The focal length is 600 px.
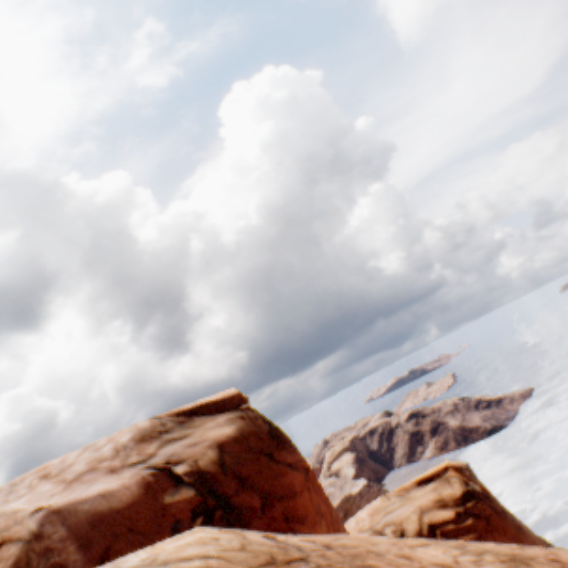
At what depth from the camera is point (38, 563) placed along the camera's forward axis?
1141 centimetres

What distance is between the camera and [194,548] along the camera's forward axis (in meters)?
9.83

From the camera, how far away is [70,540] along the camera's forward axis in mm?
12234

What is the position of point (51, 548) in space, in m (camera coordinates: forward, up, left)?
(11.86, -4.64, 4.18)

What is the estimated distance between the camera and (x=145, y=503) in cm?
1391

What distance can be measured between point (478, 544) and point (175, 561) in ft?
23.1

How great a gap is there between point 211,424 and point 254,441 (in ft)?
4.72

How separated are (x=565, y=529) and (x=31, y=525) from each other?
235 feet

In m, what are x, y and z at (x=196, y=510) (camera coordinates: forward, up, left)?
(14.22, -4.83, 1.90)

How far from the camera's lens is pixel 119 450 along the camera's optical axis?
1705 centimetres

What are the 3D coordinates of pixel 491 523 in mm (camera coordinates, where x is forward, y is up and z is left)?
(30748, -11162, -10025)

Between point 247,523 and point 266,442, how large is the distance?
3.38 metres

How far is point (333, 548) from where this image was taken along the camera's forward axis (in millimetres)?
11873

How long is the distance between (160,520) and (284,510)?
3.71 metres

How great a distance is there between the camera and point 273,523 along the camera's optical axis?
1570cm

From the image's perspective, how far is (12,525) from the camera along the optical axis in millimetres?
12240

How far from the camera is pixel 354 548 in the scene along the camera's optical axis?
12.2 meters
